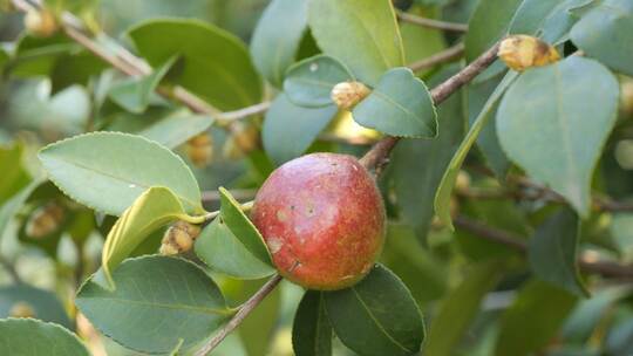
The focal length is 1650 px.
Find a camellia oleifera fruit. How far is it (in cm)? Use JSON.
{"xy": [321, 220], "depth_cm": 42.8}
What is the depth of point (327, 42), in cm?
49.3
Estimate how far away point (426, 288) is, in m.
0.74
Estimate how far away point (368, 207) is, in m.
0.44
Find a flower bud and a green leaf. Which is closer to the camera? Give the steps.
Flower bud: at (526, 53), depth ≈ 42.3 cm
Green leaf: at (428, 161), depth ≈ 56.8 cm
Compare the depths: 42.3 < 56.8
Closer: flower bud
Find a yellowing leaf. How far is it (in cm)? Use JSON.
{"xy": [141, 225], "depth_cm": 42.4}
